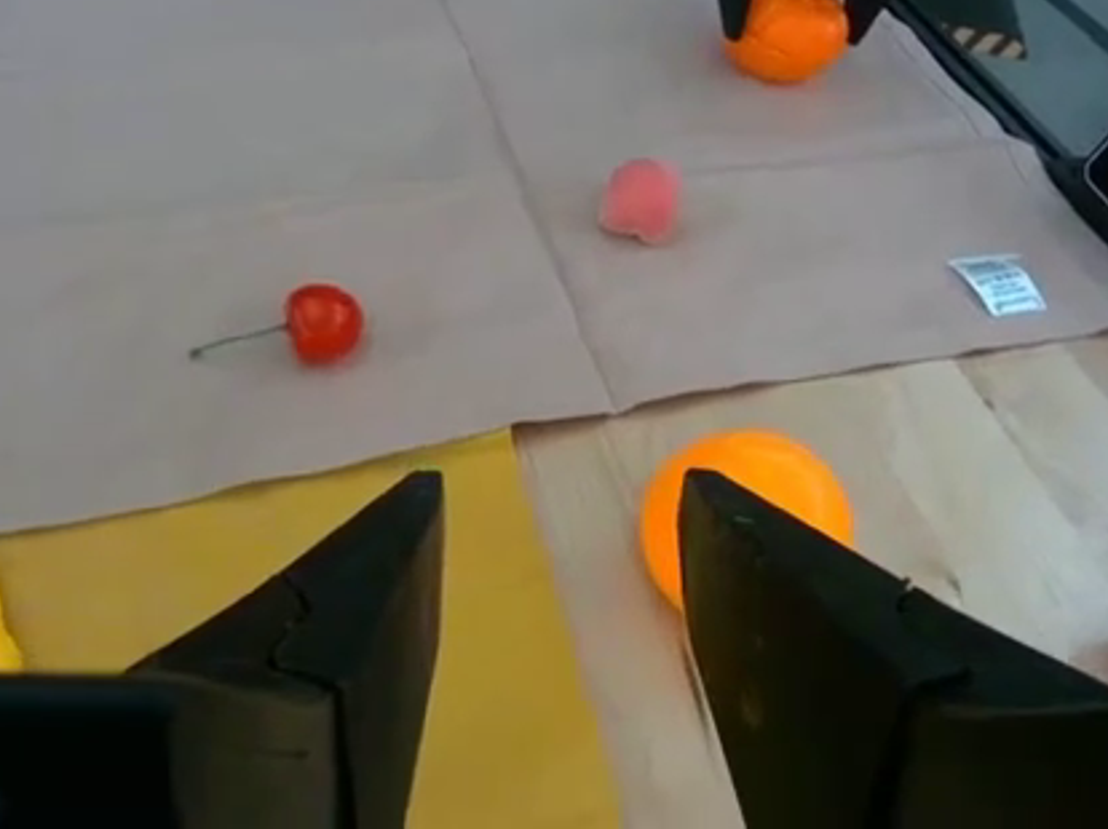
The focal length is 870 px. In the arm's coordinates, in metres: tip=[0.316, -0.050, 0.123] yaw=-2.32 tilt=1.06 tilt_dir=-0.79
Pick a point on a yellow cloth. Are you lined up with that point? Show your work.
Yellow cloth: at (108, 584)
Going straight down, the gripper lands at: (480, 784)
Offset right in the picture ≈ -0.099 m
Offset up in the picture ≈ 0.047 m
Picture right, in the arm's axes = (cos(yaw), sin(yaw)) = (cos(-2.32), sin(-2.32)) = (-0.681, -0.732)
Picture up, in the arm's axes = (-sin(yaw), cos(yaw)) = (0.732, -0.681)
Move = offset right × picture right + offset up × picture up = -0.099 × (-0.681, -0.732) + 0.047 × (0.732, -0.681) = (0.102, 0.040) m
New position = tip + move = (0.316, -0.050) + (0.102, 0.040) = (0.418, -0.010) m
Distance to move = √(0.102² + 0.040²) = 0.110 m
Lined up (within 0.02 m)? 0.110 ≥ 0.02, so no
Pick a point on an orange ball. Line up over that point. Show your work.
Orange ball: at (793, 41)
Going straight down, the gripper lands at: (480, 784)
Offset right in the picture ≈ 0.134 m
Offset up in the picture ≈ 0.293 m
Picture right, in the arm's axes = (cos(yaw), sin(yaw)) = (cos(-2.32), sin(-2.32)) = (-0.681, -0.732)
Picture up, in the arm's axes = (-sin(yaw), cos(yaw)) = (0.732, -0.681)
Move = offset right × picture right + offset up × picture up = 0.134 × (-0.681, -0.732) + 0.293 × (0.732, -0.681) = (0.123, -0.298) m
New position = tip + move = (0.316, -0.050) + (0.123, -0.298) = (0.439, -0.348) m
Distance to move = √(0.123² + (-0.298)²) = 0.322 m
Lined up already (within 0.02 m)? 0.322 ≥ 0.02, so no
